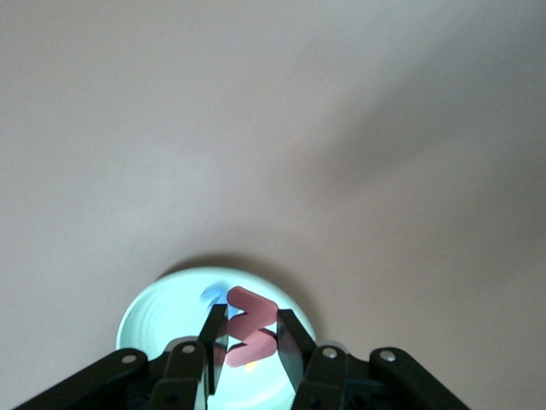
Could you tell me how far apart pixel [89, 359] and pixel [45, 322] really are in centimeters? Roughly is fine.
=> 6 cm
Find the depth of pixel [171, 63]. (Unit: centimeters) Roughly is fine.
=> 28 cm
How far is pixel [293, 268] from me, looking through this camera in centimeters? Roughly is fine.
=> 32 cm
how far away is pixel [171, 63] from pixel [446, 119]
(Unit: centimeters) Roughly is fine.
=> 24 cm
